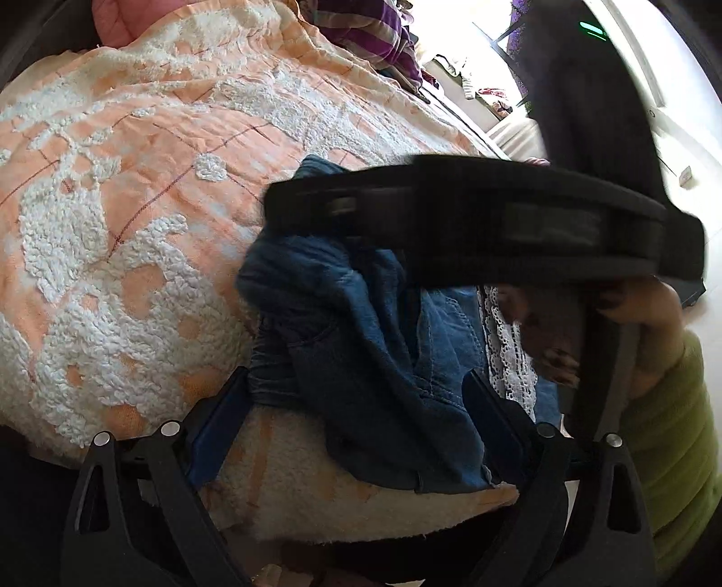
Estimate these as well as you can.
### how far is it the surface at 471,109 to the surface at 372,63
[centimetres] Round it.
About 250 centimetres, straight-line.

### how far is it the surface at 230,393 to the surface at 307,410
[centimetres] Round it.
About 4 centimetres, straight-line.

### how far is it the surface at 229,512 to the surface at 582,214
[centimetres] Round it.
About 15 centimetres, straight-line.

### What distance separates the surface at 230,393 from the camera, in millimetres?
82 millimetres from the camera.

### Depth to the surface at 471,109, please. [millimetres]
About 2258 millimetres from the camera.

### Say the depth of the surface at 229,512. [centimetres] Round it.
The surface at 229,512 sits about 8 centimetres away.

